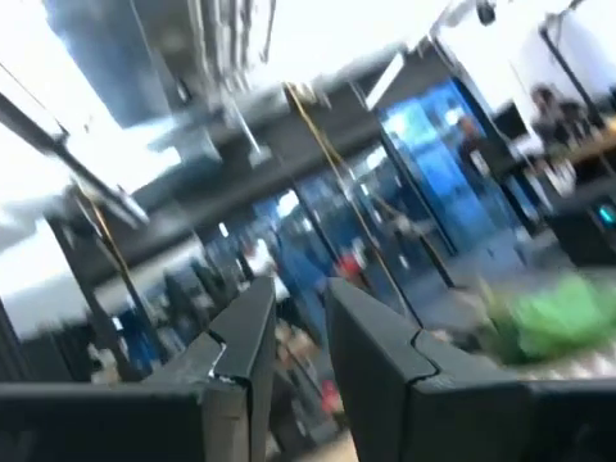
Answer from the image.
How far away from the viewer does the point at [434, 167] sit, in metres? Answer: 4.537
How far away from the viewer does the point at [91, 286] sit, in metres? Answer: 3.436
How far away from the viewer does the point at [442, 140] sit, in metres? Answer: 4.540
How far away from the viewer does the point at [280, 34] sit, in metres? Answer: 3.569
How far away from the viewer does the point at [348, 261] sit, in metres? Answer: 4.496
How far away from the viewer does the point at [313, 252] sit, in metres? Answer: 4.470
